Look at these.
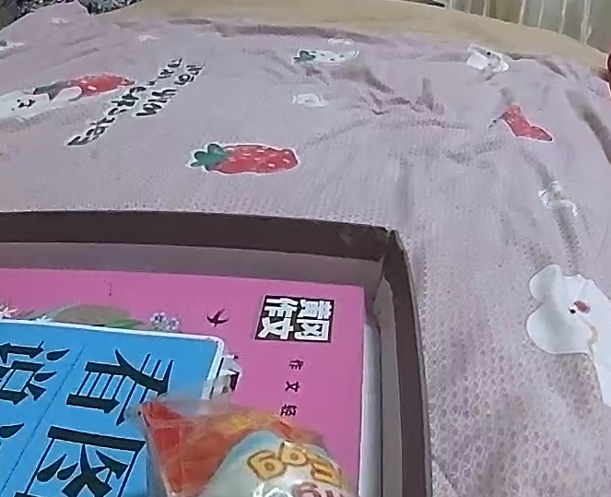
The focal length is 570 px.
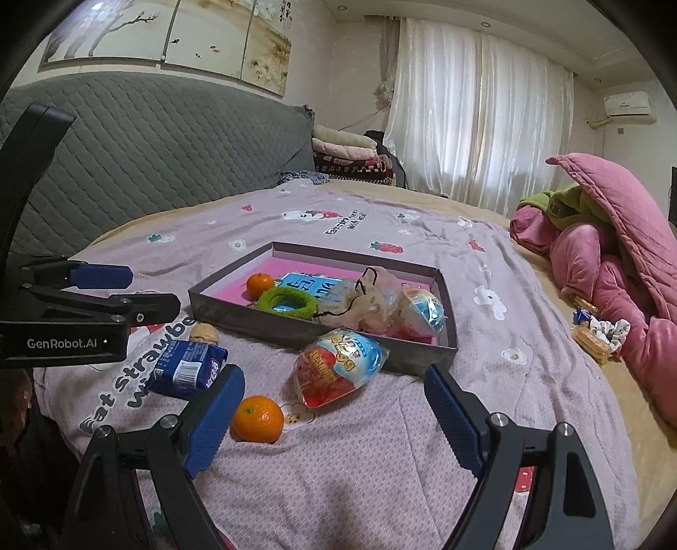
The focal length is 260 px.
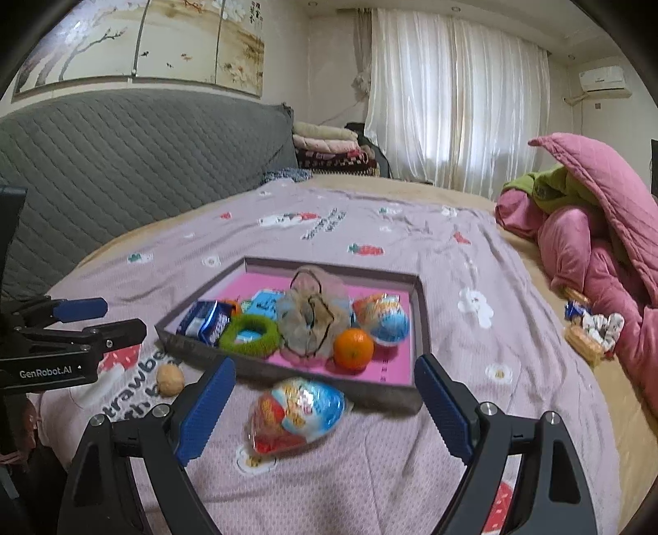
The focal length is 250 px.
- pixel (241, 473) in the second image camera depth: 13.6 cm.
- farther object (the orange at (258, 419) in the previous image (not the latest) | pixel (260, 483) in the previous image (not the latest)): The orange at (258, 419) in the previous image (not the latest).
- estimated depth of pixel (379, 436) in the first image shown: 18.3 cm.
